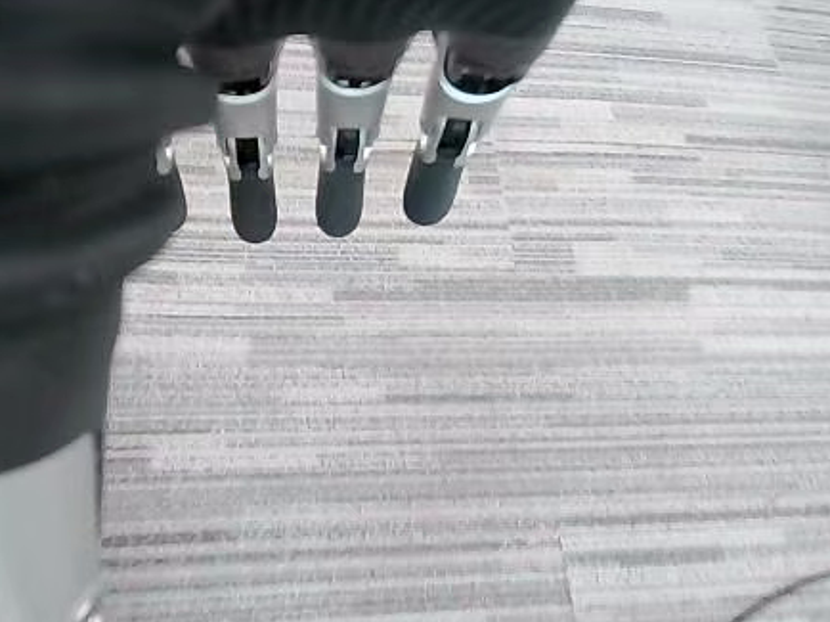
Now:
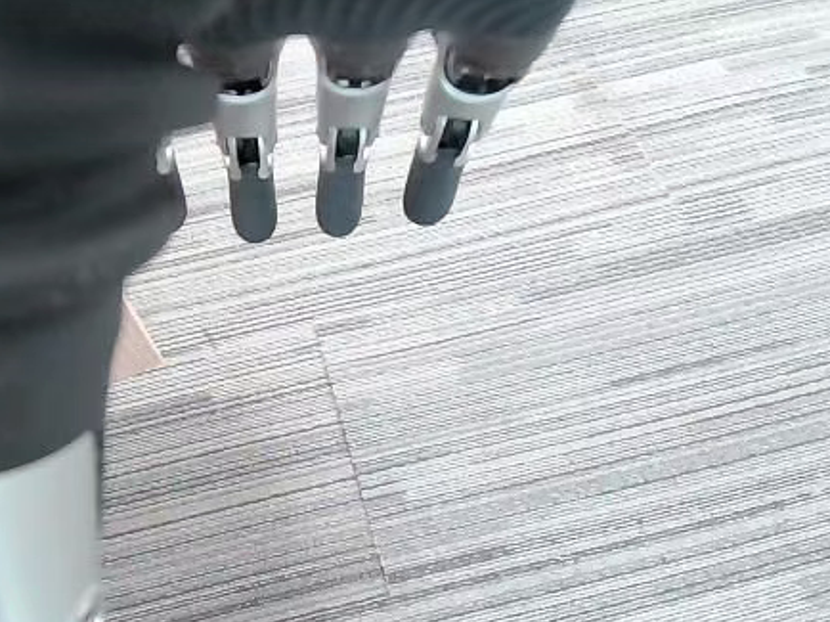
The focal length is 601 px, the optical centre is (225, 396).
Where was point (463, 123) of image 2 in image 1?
on the gripper
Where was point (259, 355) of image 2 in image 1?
hidden
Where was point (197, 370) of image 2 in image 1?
out of view
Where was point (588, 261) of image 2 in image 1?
[404, 276]
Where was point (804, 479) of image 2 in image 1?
[523, 527]
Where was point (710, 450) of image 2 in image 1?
[448, 482]
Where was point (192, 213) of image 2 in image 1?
hidden
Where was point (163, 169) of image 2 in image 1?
on the gripper
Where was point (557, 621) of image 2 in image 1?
[254, 608]
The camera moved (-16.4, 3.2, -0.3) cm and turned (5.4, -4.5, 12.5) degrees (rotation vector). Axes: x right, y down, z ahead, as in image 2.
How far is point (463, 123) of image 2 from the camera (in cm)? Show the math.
In image 1: it moves with the camera, so can't triangulate
Estimated depth ~ 14.6 cm
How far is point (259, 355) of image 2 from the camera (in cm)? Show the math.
In image 1: hidden, so can't triangulate
Estimated depth ~ 60.7 cm
